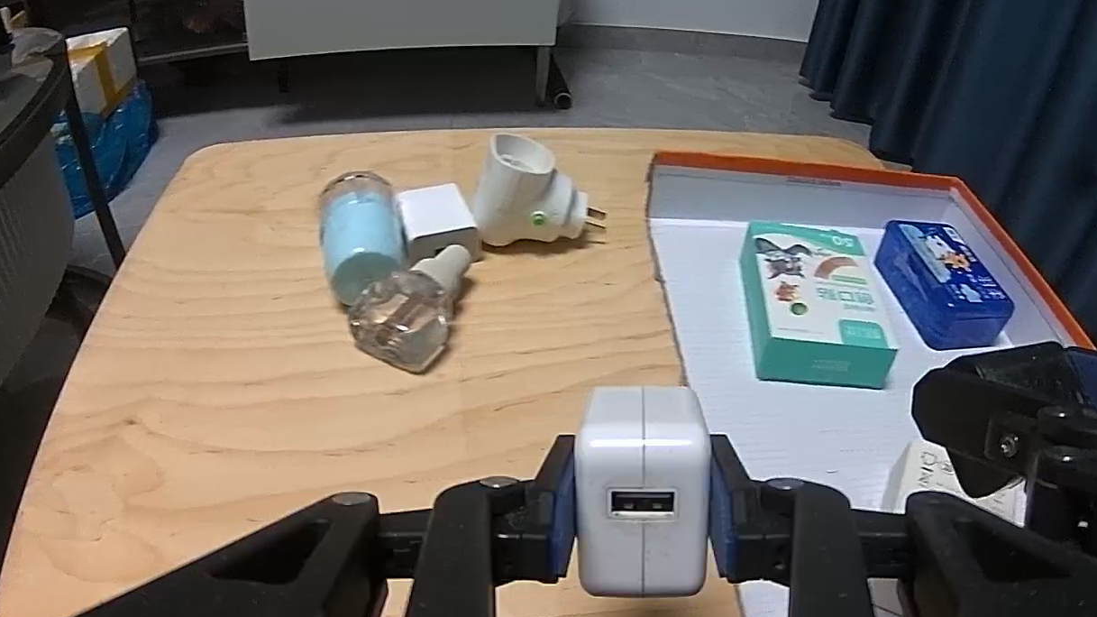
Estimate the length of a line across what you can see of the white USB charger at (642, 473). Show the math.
Real size ≈ 4.6 cm
Edge pixels: (642, 386), (642, 597)
Apparent size = 597 - 386 = 211 px
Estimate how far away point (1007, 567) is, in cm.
7.6
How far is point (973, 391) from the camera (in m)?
0.14
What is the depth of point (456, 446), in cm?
28.2
